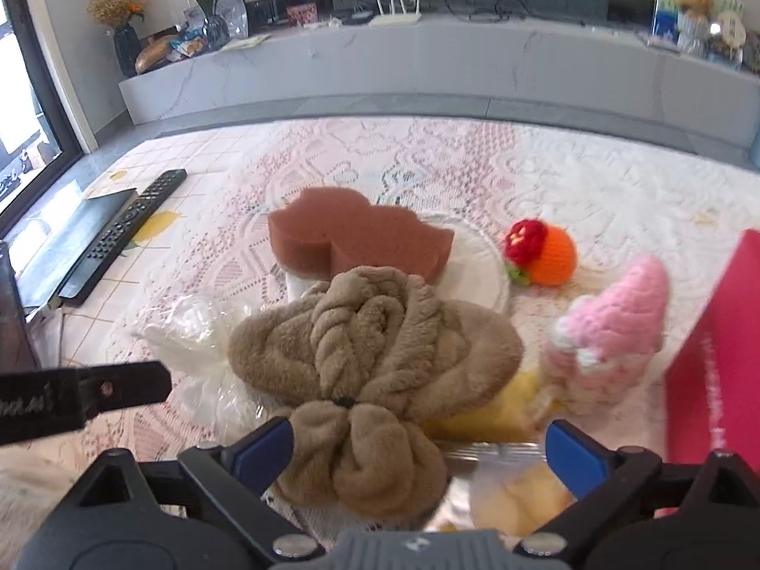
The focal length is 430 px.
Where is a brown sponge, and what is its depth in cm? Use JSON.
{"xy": [328, 233], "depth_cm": 25.2}
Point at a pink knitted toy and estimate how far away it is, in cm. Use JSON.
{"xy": [598, 351], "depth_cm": 17.4}
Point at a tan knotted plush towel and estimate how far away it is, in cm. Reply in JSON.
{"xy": [369, 356], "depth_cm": 17.6}
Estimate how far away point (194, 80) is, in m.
1.614
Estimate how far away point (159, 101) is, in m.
1.730
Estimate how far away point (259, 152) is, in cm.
44.8
